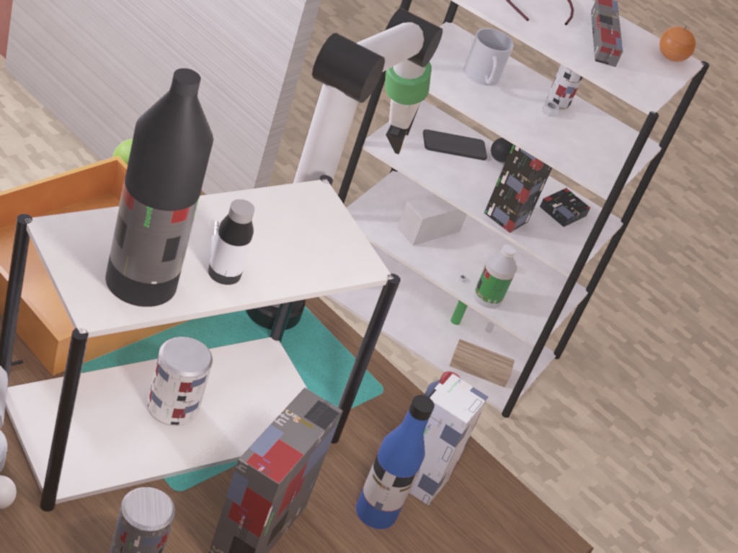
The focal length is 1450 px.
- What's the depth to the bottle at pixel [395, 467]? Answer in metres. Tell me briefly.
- Looks like 1.92 m.
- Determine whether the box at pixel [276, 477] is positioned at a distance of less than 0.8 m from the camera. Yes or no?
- No
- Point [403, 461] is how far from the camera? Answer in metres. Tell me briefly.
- I'd say 1.91 m.
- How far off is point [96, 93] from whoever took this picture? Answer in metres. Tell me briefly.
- Point [96, 93] sits about 3.52 m away.
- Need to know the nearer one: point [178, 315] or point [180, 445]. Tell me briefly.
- Point [178, 315], I think.
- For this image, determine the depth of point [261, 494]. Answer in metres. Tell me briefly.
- 1.77 m from the camera.
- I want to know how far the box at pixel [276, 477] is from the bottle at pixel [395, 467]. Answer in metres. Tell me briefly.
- Looks like 0.22 m.
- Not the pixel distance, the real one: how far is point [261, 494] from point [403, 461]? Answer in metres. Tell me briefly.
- Just about 0.22 m.
